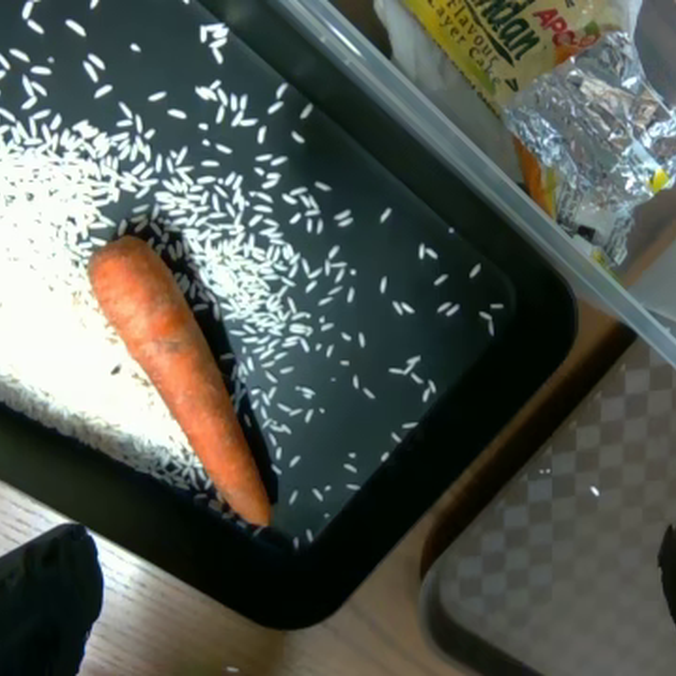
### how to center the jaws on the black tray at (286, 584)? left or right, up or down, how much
Left 0.041 m, then down 0.155 m

